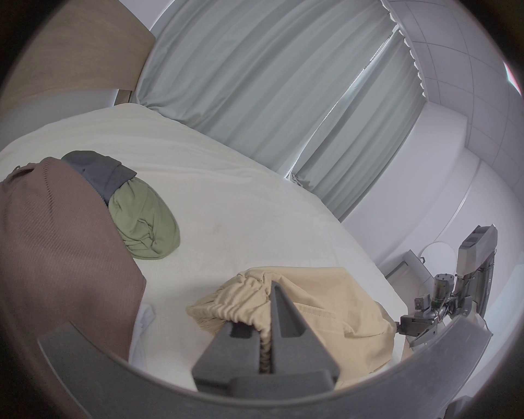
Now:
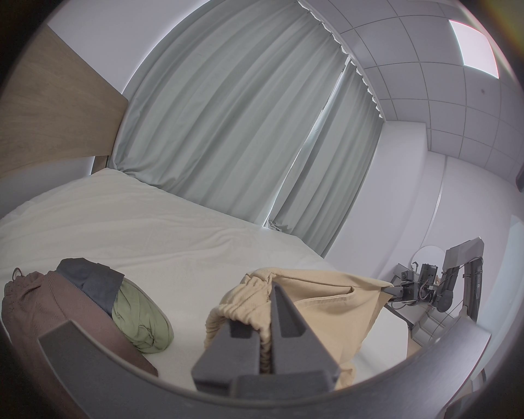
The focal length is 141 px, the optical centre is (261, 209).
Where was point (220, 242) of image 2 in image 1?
[243, 176]
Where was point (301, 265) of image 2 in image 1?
[320, 218]
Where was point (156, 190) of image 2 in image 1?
[179, 124]
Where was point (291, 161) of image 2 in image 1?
[325, 113]
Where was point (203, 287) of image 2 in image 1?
[222, 205]
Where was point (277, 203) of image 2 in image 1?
[303, 156]
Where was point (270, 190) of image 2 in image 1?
[298, 141]
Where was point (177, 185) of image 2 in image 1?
[202, 123]
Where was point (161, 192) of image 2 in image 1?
[185, 127]
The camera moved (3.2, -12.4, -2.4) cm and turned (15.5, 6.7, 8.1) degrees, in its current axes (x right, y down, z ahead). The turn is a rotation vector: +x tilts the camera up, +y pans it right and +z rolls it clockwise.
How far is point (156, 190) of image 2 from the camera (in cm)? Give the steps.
Match in image 1: (179, 124)
Lens distortion: too large to triangulate
Depth by eye: about 82.7 cm
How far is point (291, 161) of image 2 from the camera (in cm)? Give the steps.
Match in image 1: (325, 113)
Lens distortion: too large to triangulate
Depth by eye: about 131.4 cm
